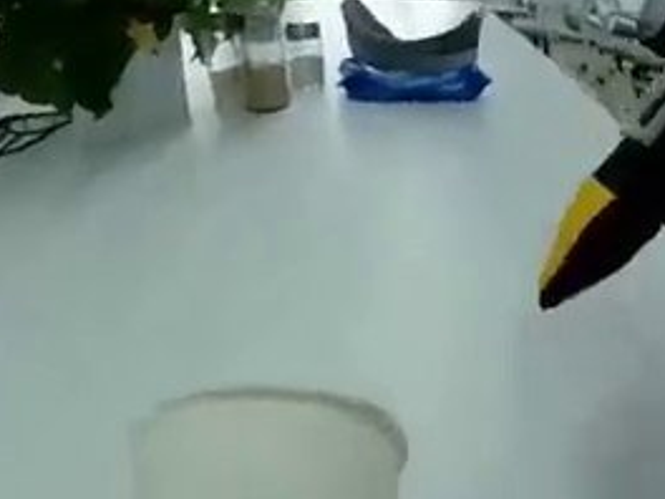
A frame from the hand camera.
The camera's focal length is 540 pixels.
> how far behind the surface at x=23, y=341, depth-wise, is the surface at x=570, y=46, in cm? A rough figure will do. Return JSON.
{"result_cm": 330}
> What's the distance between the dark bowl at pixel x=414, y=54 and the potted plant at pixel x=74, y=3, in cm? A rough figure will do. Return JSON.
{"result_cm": 36}
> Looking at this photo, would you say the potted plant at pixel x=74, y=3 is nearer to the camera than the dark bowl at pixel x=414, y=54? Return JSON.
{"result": true}
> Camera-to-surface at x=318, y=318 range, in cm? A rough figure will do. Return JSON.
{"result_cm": 30}
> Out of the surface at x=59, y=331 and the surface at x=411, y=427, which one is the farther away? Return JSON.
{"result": "surface at x=59, y=331"}
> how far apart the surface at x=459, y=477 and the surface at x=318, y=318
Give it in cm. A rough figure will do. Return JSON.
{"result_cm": 12}
